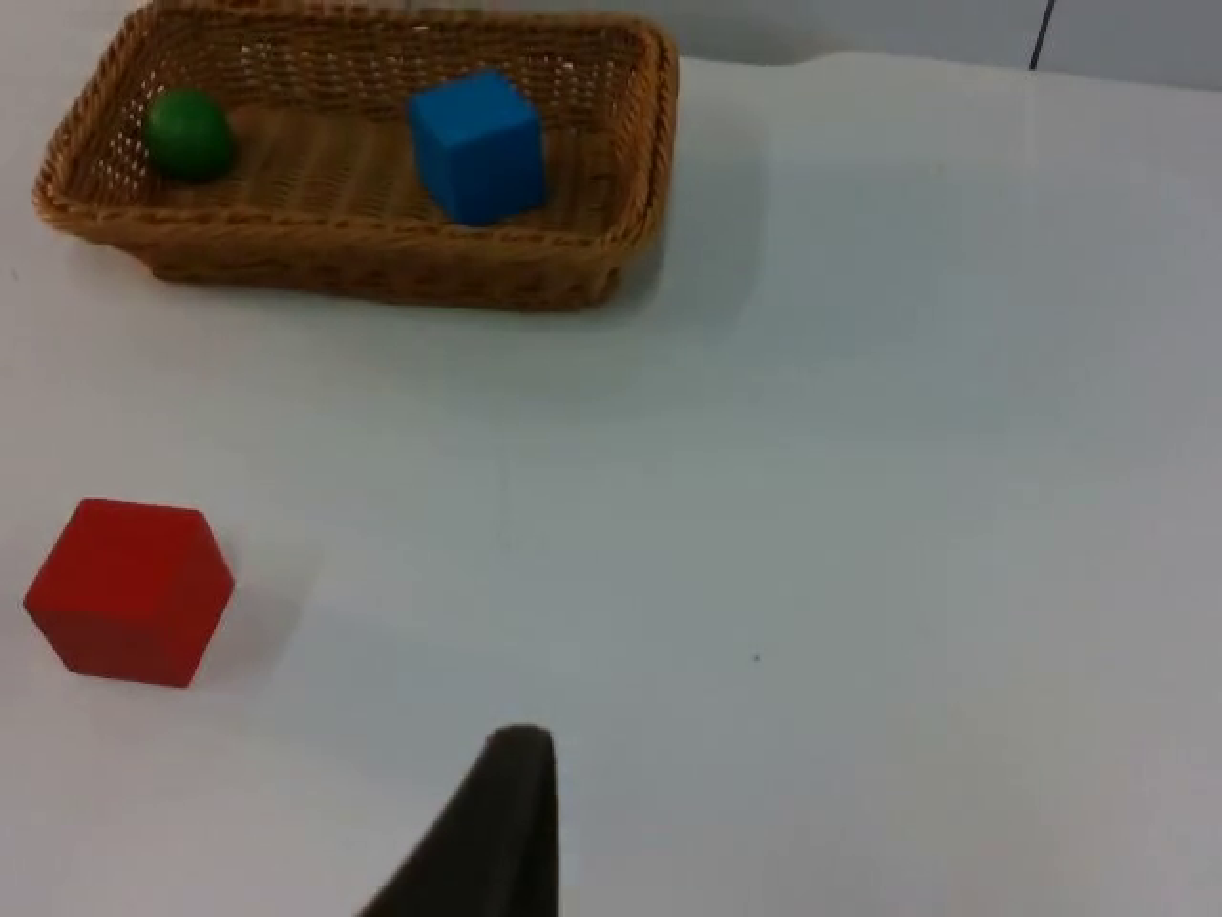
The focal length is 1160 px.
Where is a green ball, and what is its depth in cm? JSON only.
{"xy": [188, 138], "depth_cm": 59.4}
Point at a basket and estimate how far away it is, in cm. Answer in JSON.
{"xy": [302, 100], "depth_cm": 66.1}
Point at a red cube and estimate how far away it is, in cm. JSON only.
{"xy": [128, 593], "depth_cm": 40.5}
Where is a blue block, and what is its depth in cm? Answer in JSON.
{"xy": [478, 132], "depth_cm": 55.3}
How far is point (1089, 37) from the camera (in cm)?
69.4
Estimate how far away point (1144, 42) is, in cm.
68.9
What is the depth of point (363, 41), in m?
0.639
